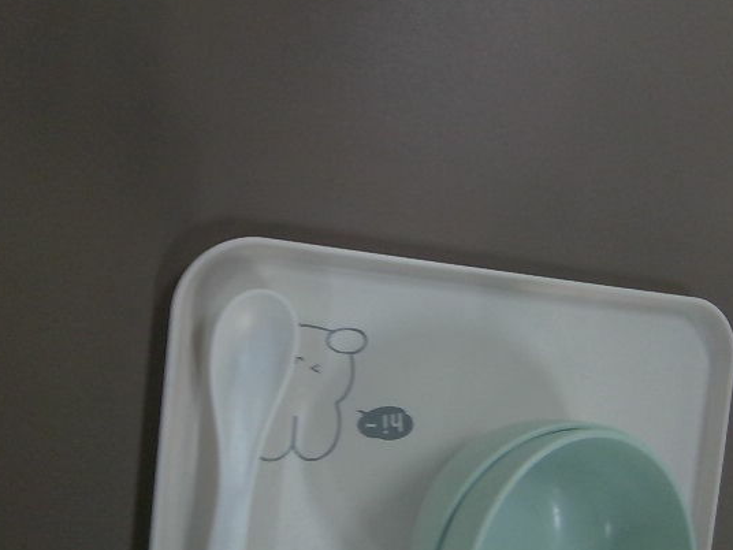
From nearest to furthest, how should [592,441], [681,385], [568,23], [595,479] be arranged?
[592,441] < [595,479] < [568,23] < [681,385]

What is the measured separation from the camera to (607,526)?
1.019 ft

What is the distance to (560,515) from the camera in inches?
12.43

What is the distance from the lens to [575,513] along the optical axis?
1.032 ft

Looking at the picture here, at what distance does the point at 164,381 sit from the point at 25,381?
5.5 cm

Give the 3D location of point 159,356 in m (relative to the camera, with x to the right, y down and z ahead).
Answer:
(-0.088, 0.034, 0.268)

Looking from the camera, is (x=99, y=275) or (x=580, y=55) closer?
(x=99, y=275)

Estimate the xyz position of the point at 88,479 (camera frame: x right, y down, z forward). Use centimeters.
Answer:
(-11.5, 8.5, 26.1)

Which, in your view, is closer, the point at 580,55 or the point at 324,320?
the point at 324,320

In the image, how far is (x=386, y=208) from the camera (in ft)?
0.982

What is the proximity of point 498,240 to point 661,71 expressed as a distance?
0.444ft

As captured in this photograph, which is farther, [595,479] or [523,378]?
[523,378]

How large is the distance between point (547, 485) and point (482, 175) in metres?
0.154

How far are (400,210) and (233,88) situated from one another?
0.304 feet

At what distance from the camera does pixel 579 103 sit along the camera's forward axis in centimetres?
33.2

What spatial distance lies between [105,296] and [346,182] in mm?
115

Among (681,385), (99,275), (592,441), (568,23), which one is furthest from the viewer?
(681,385)

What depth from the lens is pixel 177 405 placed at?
10.43 inches

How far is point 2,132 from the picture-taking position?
244 millimetres

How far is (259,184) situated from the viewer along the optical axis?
279 millimetres

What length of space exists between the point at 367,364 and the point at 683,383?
7.57 inches

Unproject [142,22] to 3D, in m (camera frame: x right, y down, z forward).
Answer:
(-0.092, -0.103, 0.259)

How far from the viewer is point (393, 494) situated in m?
0.307
